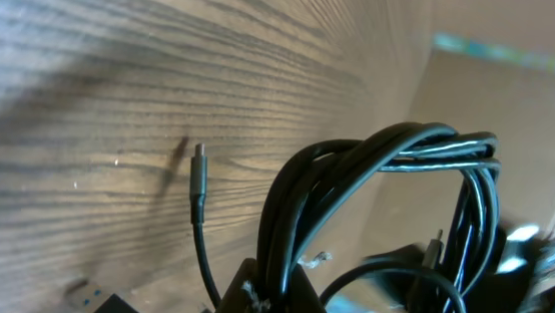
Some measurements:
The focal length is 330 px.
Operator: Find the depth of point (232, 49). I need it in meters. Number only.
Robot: 0.189
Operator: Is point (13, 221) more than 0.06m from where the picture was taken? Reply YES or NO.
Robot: YES
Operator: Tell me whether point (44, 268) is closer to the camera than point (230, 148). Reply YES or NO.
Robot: YES
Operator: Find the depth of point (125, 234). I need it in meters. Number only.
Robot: 0.166
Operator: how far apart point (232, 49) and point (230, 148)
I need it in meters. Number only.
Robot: 0.066
